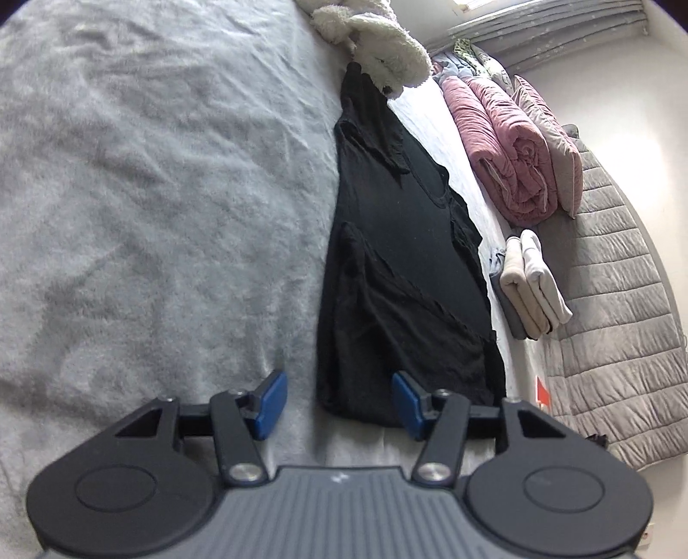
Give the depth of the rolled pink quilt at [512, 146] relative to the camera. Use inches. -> approx. 36.5 inches
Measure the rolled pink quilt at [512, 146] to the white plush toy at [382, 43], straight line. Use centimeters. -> approx. 82.6 centimeters
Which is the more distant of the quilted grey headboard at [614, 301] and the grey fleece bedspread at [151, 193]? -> the quilted grey headboard
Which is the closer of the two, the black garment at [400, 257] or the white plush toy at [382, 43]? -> the black garment
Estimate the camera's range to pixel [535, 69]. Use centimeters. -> approx. 170.7 centimeters
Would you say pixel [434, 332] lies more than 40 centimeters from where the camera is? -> no
